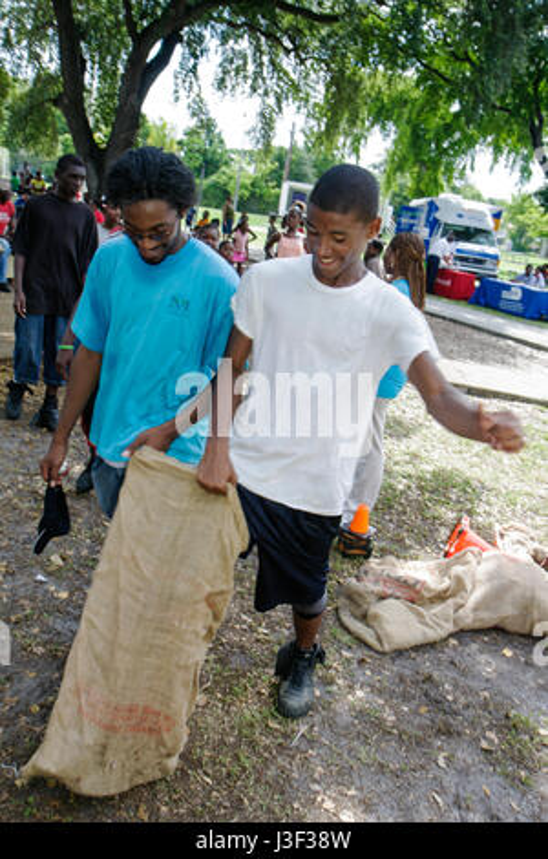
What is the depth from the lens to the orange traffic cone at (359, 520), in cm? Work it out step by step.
Opposite edges: (366, 505), (355, 534)
True size across the view: about 19.6 cm
Size in pixels = sqrt((366 - 355)^2 + (534 - 505)^2) = 31 px
Focal length: about 640 px
Depth = focal length * true size / size in pixels = 640 * 19.6 / 31 = 404.6 cm
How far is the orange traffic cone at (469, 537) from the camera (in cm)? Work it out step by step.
Opposite edges: (444, 548), (495, 548)
True size across the view: about 33.5 cm
Size in pixels = 495 - 444 = 51 px
Depth = focal length * true size / size in pixels = 640 * 33.5 / 51 = 420.4 cm
